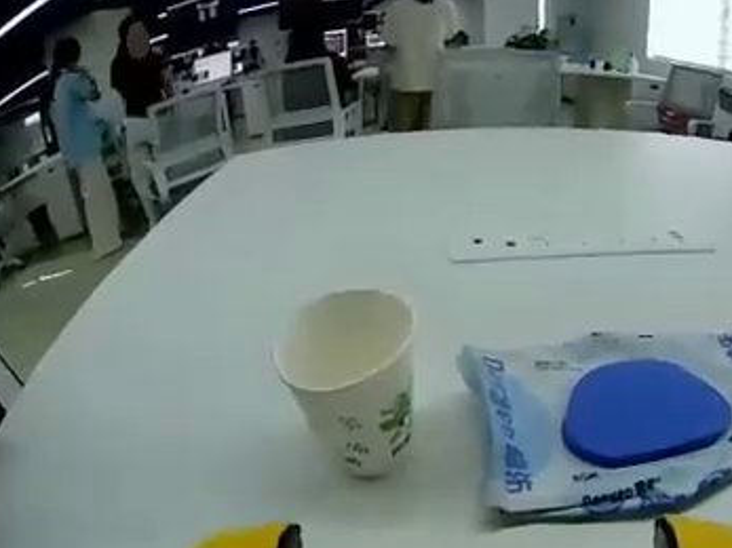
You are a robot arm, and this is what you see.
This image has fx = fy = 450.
**Question:** need distance point column 228, row 11 to point column 283, row 165
Report lengths in cm.
**Answer:** approximately 295.4 cm

**Question:** From where this photo was taken, how far away is point column 636, row 519 (cm)?
**Answer:** approximately 16.3 cm

**Question:** Compute the depth of point column 676, row 365 in camera coordinates. Report lengths in cm.
**Answer:** approximately 22.8 cm

**Question:** Work out how far point column 444, row 304 is from the camera's viewpoint. Report lengths in cm.
**Answer:** approximately 35.2 cm

**Question:** Compute the depth of point column 167, row 256 in camera coordinates. Report lengths in cm.
**Answer:** approximately 54.9 cm

**Question:** Estimate how far point column 435, row 209 lies from point column 167, row 256 in the physical scene. Report lengths in cm.
**Answer:** approximately 35.0 cm

**Question:** What's the camera's distance to point column 283, row 165 (cm)?
**Answer:** approximately 83.7 cm

